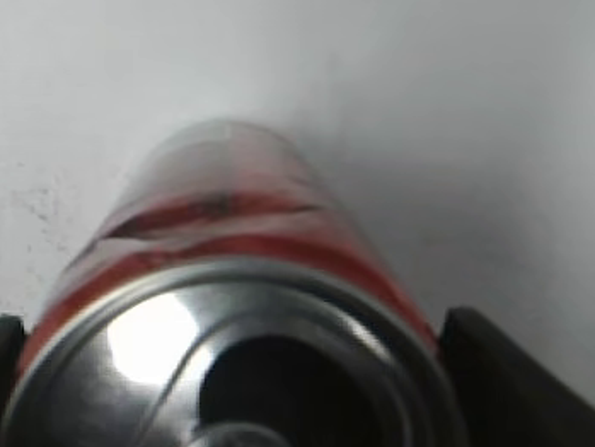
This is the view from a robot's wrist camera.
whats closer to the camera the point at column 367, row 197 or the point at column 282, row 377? Pretty sure it's the point at column 282, row 377.
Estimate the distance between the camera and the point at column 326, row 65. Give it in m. Roughly 0.225 meters from the viewpoint.
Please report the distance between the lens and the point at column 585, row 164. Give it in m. I'd say 0.240 meters.
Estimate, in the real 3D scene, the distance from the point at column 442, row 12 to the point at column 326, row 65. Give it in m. Estimated: 0.034 meters.
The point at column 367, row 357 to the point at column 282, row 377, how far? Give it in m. Just about 0.009 meters.
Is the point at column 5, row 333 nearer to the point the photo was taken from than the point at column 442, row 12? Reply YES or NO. YES
